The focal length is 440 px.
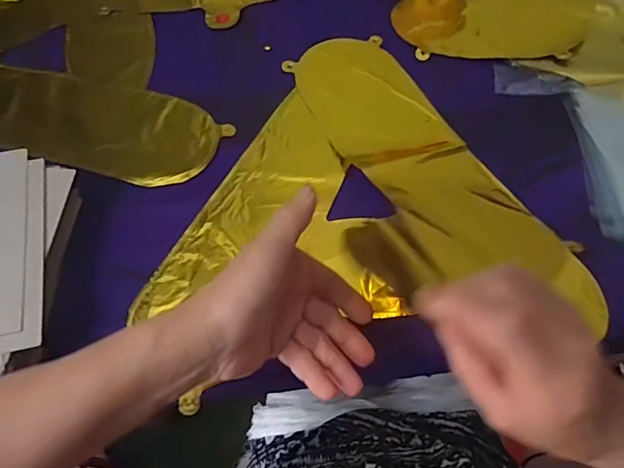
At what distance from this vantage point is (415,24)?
0.53 meters

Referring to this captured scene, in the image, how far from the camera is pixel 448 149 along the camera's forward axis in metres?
0.45

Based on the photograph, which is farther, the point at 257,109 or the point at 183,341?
the point at 257,109

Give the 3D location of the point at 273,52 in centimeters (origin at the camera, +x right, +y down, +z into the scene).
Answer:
(-4.3, -20.7, 51.2)

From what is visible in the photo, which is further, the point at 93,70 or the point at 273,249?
the point at 93,70

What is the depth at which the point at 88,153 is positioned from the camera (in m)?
0.45

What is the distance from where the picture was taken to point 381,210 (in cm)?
40.8

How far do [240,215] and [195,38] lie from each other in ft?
0.79

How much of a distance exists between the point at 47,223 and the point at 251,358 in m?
0.23

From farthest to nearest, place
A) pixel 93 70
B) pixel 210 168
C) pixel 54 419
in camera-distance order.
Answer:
pixel 93 70 > pixel 210 168 > pixel 54 419

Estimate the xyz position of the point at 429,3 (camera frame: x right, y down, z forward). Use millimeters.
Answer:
(148, -291, 550)

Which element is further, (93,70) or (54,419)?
(93,70)

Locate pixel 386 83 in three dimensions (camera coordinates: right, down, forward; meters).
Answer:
(0.084, -0.167, 0.488)

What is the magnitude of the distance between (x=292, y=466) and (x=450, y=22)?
1.733ft

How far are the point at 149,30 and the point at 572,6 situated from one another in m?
0.50

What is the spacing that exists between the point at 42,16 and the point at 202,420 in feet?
3.25

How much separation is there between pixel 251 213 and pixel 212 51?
0.705ft

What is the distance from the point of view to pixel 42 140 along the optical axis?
457mm

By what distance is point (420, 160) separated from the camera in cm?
43.5

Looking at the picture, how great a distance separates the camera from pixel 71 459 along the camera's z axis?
25.9cm

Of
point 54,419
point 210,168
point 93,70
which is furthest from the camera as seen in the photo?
point 93,70

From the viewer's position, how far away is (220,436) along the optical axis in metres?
1.20

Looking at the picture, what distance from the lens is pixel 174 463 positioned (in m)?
1.13
